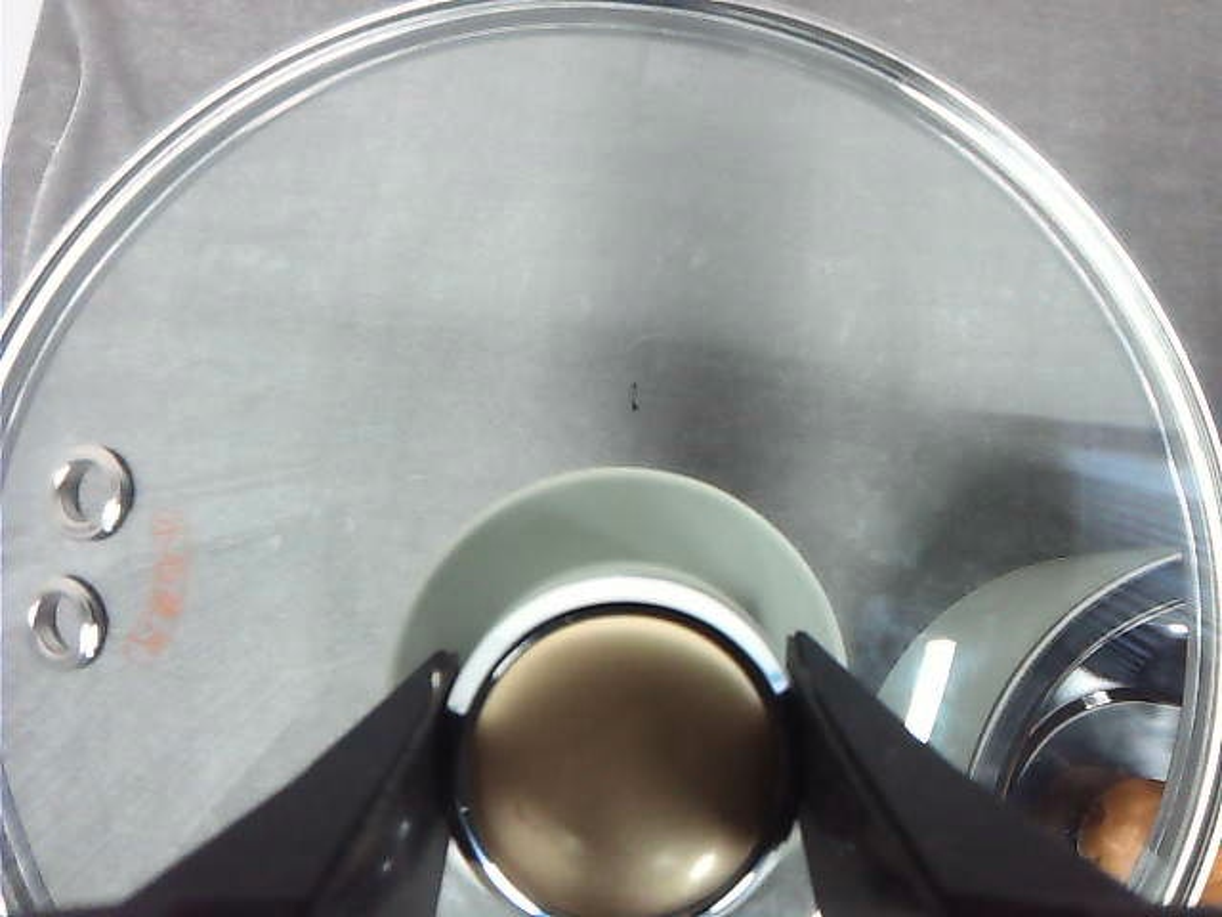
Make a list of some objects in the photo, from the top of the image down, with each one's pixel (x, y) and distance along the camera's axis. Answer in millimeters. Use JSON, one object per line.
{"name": "brown egg", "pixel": [623, 765], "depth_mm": 94}
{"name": "brown egg", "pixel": [1114, 833], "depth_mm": 331}

